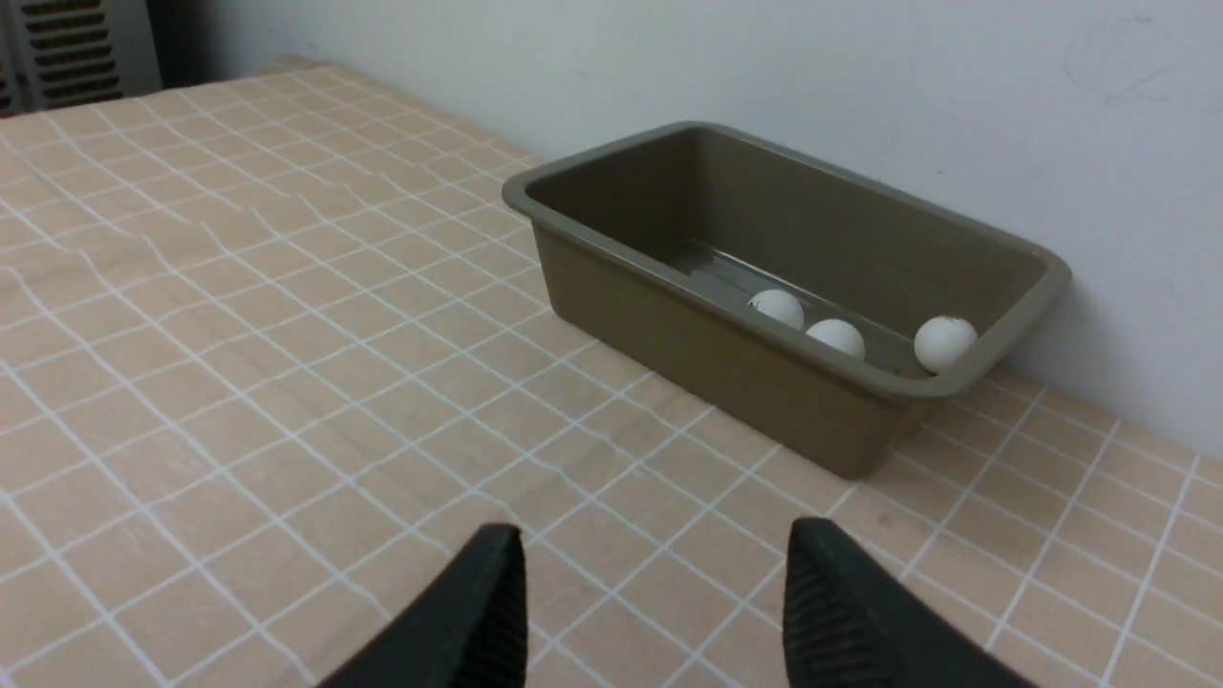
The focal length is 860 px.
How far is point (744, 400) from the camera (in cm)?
50.1
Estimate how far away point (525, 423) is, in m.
0.494
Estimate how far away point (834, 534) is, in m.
0.109
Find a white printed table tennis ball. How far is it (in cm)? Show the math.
Position in the image: (944, 337)
Opposite edges: (920, 363), (961, 319)
Apparent span = √((961 - 920)² + (363 - 319)²) = 60 px
Physical span ≈ 3.8 cm
Depth = focal length × physical span / apparent span = 860 × 3.8 / 60 = 54.5 cm
